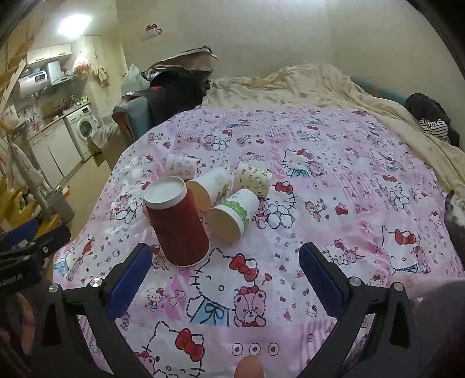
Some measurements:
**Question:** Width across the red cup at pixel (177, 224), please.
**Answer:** It measures about 6.5 centimetres.

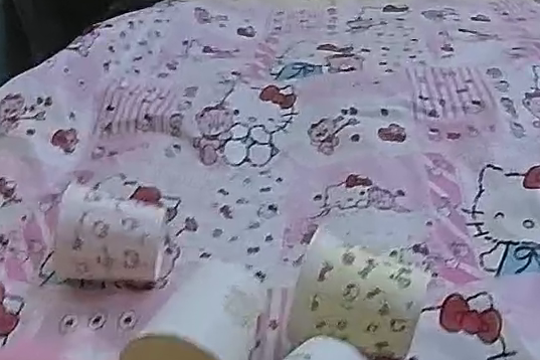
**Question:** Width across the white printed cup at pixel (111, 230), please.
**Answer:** It measures about 7.9 centimetres.

